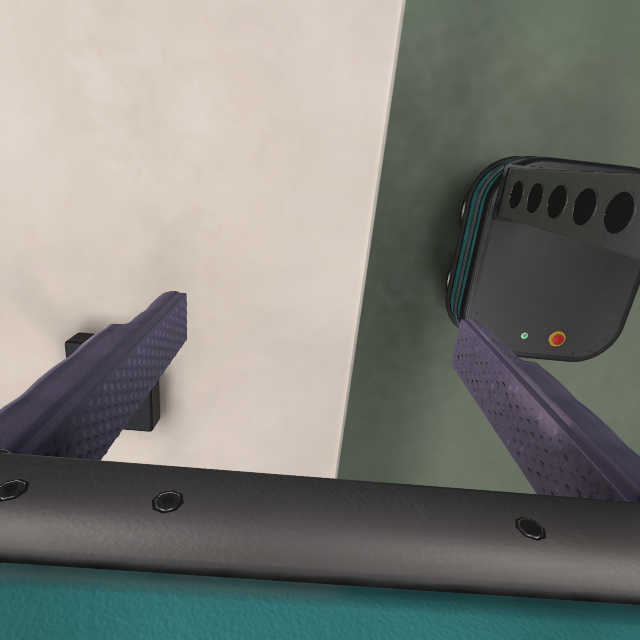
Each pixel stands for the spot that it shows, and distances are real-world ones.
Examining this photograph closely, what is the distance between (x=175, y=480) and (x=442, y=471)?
187.6 cm

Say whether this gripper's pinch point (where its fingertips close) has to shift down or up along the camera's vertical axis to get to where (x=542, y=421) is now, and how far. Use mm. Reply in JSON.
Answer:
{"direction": "down", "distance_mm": 26}

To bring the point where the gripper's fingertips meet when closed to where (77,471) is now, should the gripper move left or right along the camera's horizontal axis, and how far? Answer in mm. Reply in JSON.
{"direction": "left", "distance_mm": 42}

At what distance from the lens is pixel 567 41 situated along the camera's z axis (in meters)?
1.250

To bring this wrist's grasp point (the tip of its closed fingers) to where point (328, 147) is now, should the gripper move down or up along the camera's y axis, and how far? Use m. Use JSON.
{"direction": "up", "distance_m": 0.226}

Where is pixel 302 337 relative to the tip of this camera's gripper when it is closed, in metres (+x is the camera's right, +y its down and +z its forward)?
(-0.028, 0.022, 0.439)

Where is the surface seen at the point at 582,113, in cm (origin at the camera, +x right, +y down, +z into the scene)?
(79.6, -62.6, 131.5)

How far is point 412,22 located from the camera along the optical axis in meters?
1.233

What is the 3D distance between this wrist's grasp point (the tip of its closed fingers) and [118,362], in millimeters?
99

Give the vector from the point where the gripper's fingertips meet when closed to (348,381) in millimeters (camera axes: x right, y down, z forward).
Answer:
(43, 91, 465)

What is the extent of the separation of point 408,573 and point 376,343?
1.528m

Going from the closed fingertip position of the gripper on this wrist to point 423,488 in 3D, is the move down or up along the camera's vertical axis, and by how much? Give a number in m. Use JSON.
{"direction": "down", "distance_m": 0.025}

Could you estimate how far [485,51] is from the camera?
125.8cm

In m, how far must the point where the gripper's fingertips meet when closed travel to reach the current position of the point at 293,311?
0.427

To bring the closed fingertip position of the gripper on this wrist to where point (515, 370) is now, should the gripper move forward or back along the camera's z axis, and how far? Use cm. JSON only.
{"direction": "back", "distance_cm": 5.1}

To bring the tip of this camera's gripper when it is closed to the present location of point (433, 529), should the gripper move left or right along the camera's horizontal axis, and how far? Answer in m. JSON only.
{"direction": "right", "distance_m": 0.016}

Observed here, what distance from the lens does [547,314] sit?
1.251m

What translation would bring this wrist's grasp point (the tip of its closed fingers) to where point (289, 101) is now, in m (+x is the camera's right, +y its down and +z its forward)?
(-0.039, -0.275, 0.330)

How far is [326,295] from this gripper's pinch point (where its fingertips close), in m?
0.419

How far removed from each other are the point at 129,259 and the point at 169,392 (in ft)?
0.700
